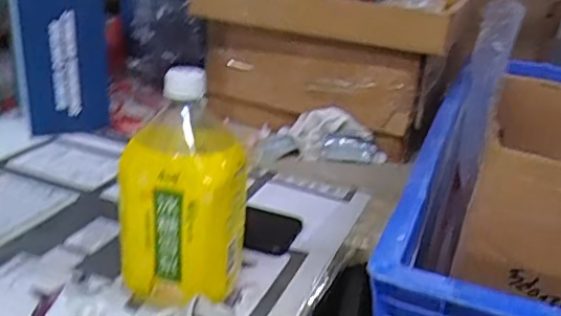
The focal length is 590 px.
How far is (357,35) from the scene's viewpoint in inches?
30.80

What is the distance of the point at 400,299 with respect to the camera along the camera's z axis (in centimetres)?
42.8

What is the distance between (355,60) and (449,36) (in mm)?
130

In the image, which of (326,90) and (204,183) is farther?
(326,90)

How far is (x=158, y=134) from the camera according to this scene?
1.852ft

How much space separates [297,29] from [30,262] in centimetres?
45.0

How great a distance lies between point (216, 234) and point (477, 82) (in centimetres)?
56.3

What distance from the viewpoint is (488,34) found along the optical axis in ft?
3.181

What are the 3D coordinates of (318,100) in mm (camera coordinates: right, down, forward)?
(57, -85, 872)

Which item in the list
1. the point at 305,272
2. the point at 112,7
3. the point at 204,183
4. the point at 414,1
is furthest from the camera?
the point at 112,7

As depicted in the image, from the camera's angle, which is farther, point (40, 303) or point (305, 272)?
point (305, 272)

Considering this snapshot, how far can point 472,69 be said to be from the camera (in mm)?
914

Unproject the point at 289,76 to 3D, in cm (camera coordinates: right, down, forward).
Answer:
(1.3, -12.1, 87.0)

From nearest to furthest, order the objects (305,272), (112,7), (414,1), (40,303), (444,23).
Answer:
(40,303), (305,272), (444,23), (414,1), (112,7)

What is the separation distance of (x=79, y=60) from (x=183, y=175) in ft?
1.412

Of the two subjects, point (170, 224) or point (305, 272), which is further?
point (305, 272)

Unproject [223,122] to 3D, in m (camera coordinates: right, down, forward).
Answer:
(-0.095, -0.058, 0.978)

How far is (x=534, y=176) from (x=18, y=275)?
452 mm

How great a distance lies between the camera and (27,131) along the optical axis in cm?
83.0

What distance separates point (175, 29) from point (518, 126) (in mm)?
586

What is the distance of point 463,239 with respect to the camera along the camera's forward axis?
0.485 metres

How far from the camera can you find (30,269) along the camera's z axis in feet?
1.819

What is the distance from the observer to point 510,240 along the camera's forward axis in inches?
18.30
